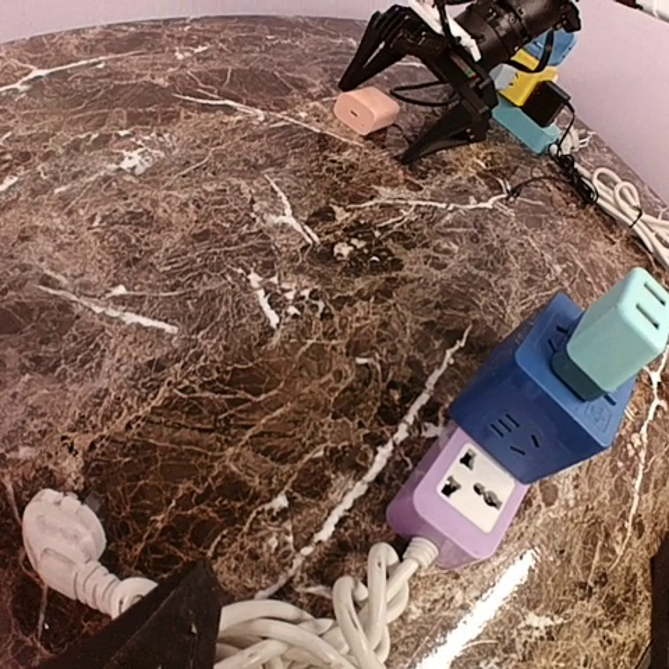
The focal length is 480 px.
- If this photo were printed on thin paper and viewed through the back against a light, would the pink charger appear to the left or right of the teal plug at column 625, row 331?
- right
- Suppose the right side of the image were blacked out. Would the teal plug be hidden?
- yes
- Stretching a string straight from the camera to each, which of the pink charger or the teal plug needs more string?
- the pink charger
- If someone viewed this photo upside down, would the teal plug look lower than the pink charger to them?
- no
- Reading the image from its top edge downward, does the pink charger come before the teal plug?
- yes
